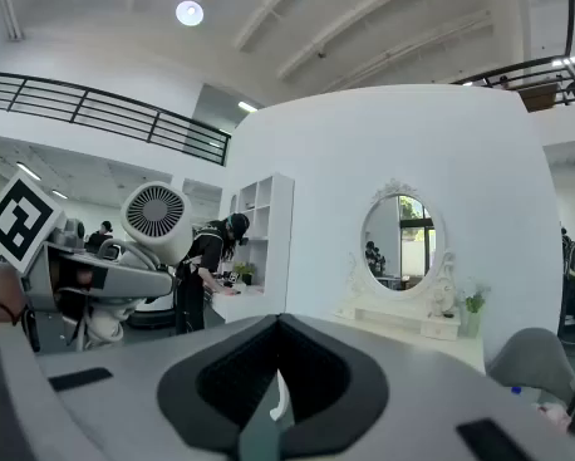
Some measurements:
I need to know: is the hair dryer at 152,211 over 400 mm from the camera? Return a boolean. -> False
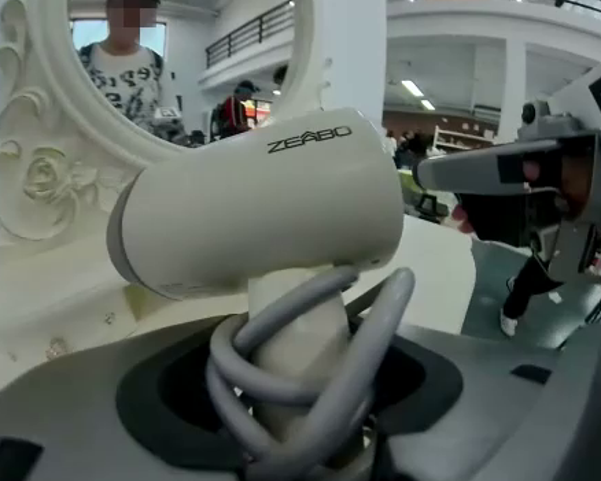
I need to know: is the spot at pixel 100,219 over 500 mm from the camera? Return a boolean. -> False
